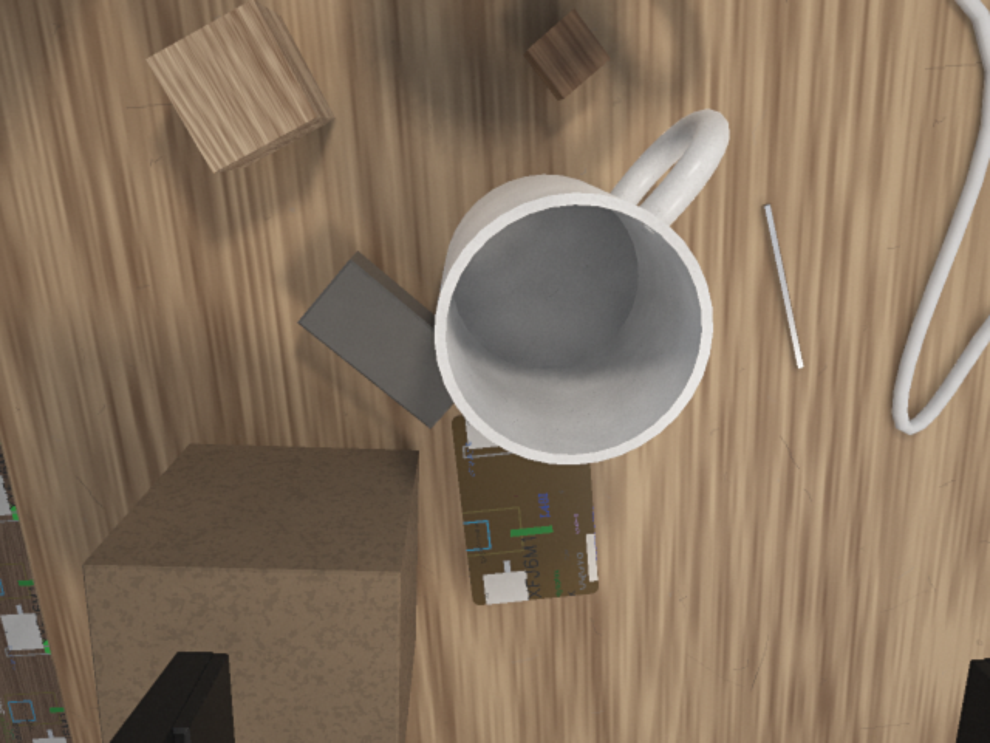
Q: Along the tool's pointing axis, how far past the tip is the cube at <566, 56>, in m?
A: 0.180 meters more.
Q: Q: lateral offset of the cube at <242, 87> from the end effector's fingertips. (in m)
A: From here, 0.091 meters left.
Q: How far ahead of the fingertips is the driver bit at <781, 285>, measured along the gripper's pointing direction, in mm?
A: 202 millimeters in the pointing direction.
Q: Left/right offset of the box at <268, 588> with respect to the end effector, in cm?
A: 8.0 centimeters left or so.
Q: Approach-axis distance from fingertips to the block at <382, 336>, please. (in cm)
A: The block at <382, 336> is 18.1 centimeters ahead.
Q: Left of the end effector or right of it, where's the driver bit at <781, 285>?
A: I'm going with right.
